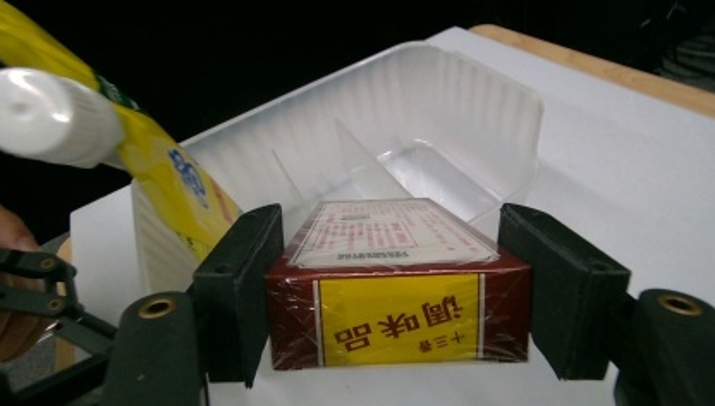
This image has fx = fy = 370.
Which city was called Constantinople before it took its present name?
Istanbul was formerly called Constantinople.
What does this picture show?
A gripper holds a dark red and yellow box with Chinese writing above a white table, with a clear plastic tray behind it and a yellow package with a white cap on the left.
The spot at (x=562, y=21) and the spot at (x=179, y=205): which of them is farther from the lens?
The spot at (x=562, y=21).
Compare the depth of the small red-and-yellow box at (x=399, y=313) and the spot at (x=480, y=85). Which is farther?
The farther one is the spot at (x=480, y=85).
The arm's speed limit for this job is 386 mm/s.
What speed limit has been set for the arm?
The arm's speed limit is 386 mm/s.
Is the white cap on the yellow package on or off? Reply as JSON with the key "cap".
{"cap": "on"}
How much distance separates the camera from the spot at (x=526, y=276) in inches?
It's 3.1 inches away.
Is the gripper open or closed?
Partly open, gripping something
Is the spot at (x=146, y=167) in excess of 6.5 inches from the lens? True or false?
false
